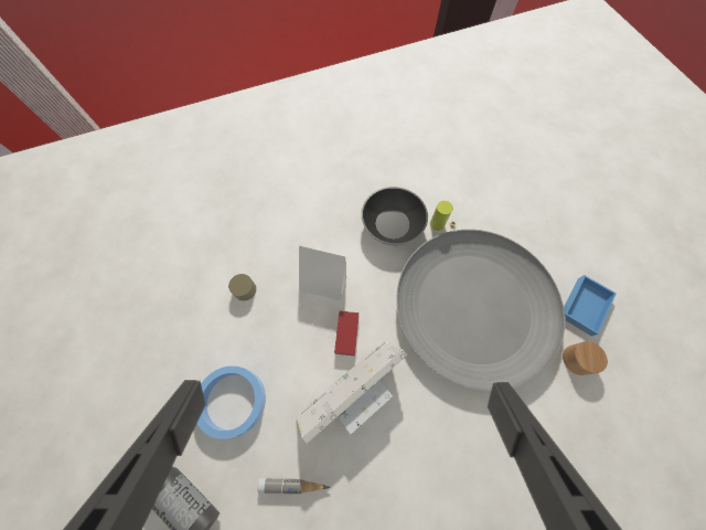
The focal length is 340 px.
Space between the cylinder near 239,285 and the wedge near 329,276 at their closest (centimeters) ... 7.0 cm
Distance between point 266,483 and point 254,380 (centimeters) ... 13.2 cm
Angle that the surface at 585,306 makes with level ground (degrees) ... 0 degrees
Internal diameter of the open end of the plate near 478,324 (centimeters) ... 25.8 cm
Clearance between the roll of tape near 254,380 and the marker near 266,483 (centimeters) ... 6.2 cm
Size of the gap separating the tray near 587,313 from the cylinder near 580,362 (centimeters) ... 2.5 cm
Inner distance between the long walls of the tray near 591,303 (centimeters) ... 4.9 cm
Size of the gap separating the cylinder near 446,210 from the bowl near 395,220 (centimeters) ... 1.0 cm
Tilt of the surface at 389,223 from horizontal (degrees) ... 0 degrees
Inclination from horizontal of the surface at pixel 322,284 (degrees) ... 65 degrees
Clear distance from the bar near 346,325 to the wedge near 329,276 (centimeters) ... 2.3 cm
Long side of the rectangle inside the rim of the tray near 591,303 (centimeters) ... 7.6 cm
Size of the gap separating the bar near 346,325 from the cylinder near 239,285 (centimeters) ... 14.5 cm
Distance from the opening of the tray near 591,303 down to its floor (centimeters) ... 1.4 cm
